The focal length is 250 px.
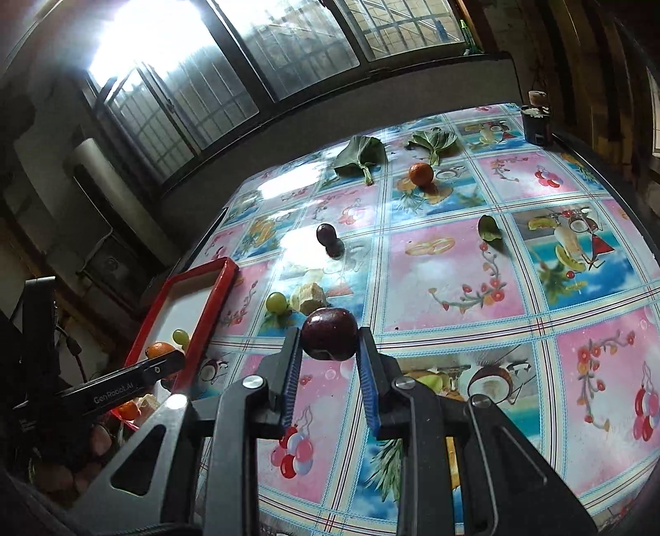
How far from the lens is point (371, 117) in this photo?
1094 millimetres

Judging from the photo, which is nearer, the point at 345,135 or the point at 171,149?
the point at 345,135

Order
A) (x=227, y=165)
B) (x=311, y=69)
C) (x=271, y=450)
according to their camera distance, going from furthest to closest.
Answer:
(x=227, y=165)
(x=311, y=69)
(x=271, y=450)

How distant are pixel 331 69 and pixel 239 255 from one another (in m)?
1.335

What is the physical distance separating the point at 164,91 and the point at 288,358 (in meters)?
2.088

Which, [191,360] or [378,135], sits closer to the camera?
[191,360]

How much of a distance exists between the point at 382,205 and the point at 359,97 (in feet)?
3.398

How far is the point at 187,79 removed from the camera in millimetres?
1167

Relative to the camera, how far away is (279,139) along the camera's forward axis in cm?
125.8

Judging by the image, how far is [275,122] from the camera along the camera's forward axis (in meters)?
1.187

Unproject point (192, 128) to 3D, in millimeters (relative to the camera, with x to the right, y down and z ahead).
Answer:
(-981, -1050, 1444)

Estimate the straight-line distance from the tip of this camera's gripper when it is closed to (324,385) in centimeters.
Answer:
8.9

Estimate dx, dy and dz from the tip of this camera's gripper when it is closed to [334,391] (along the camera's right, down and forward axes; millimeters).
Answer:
(5, 60, 60)

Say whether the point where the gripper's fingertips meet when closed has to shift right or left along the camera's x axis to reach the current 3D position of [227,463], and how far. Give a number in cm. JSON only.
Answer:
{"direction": "left", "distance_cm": 2.3}

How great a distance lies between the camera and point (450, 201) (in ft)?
0.921

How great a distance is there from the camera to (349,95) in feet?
3.379

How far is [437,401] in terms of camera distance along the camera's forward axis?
0.204 feet

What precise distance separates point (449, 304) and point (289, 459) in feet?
0.600

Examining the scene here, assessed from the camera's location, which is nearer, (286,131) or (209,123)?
(286,131)

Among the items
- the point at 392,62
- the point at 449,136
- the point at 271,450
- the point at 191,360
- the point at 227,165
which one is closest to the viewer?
the point at 271,450

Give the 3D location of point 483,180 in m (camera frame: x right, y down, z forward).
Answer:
(0.209, -0.122, 0.277)

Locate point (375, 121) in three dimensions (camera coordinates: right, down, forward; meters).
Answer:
(0.241, -0.761, 1.103)

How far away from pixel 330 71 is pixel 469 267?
1.477 m

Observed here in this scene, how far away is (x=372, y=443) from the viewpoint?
0.146 m

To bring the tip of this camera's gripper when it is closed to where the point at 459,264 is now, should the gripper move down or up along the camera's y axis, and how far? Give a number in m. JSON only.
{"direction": "up", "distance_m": 0.043}

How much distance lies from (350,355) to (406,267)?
0.153m

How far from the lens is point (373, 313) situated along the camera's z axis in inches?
8.90
